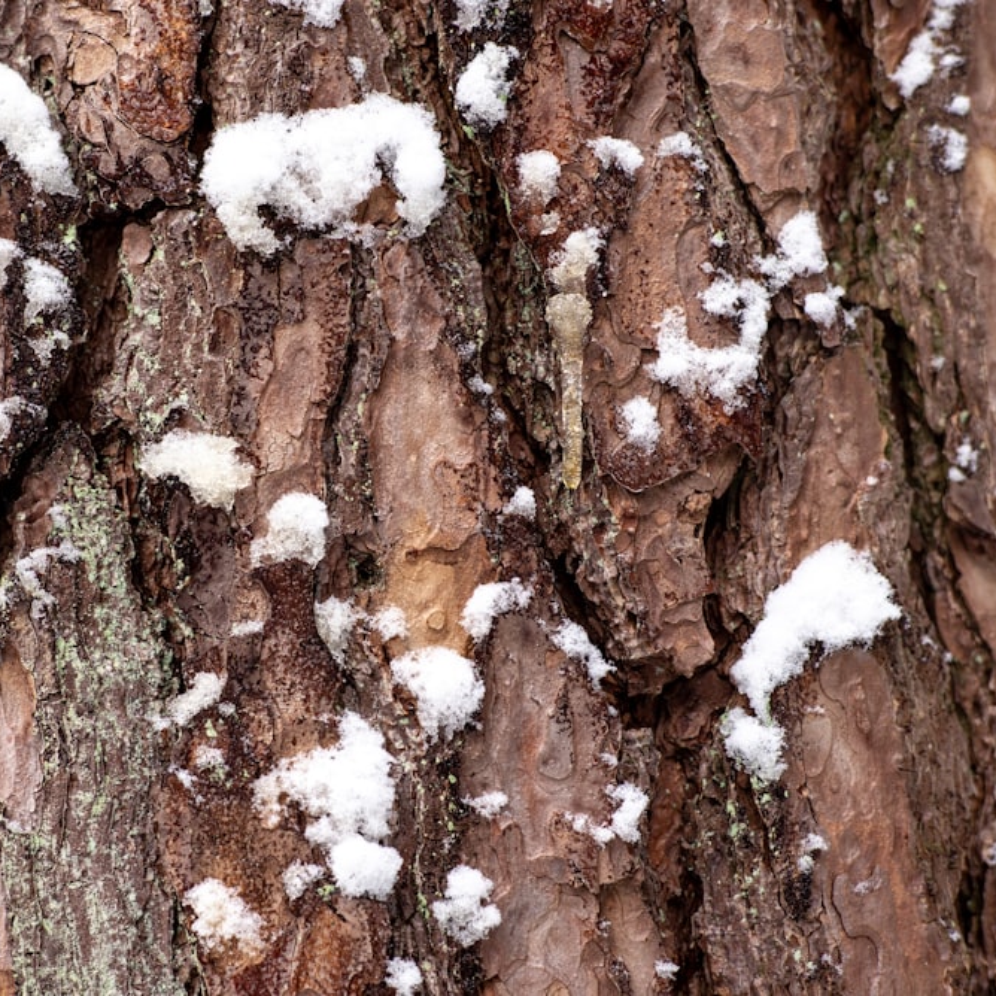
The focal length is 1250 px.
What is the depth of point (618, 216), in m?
0.26
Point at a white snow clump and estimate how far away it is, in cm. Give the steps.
Location: (322, 169)
Opposite edges: (200, 184), (442, 151)
Span in pixels = √((442 − 200)² + (184 − 151)²) = 244 px
Physical span ≈ 5.0 cm
Distance = focal length × physical span ÷ span in pixels = 1250 × 5.0 ÷ 244 = 25.6 cm
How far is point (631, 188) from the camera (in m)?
0.26
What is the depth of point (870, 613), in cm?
26.5
